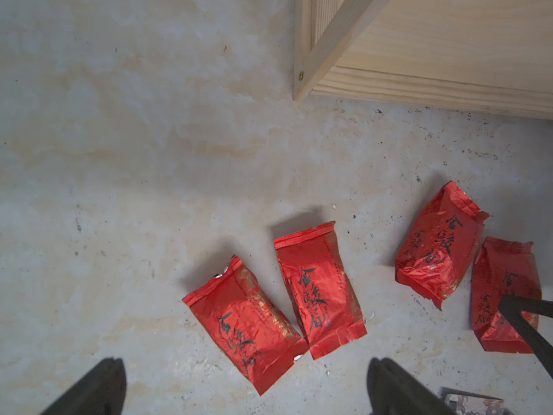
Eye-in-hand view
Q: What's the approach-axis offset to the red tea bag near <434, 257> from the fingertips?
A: The fingertips would come level with the red tea bag near <434, 257> after a forward move of 122 mm.
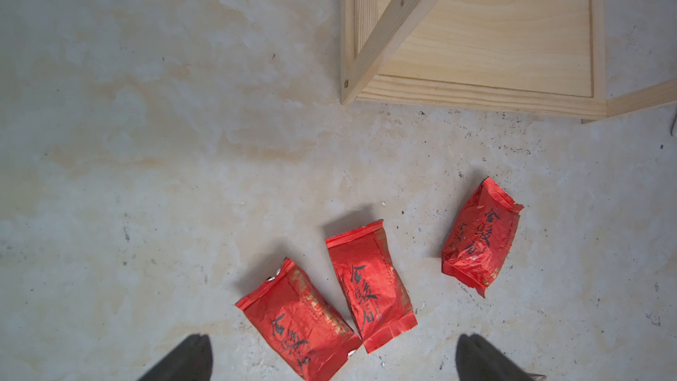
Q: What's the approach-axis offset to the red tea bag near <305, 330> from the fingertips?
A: The fingertips would come level with the red tea bag near <305, 330> after a forward move of 79 mm.
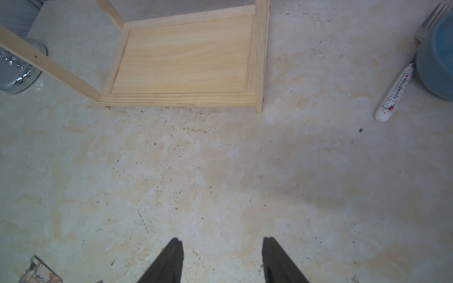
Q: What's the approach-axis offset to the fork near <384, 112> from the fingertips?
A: The fingertips would come level with the fork near <384, 112> after a forward move of 140 mm.
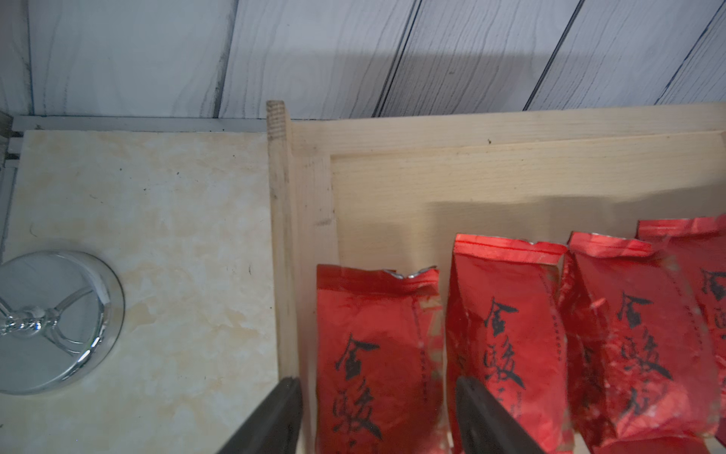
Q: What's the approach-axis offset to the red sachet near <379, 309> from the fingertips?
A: The fingertips would come level with the red sachet near <379, 309> after a forward move of 11 mm.
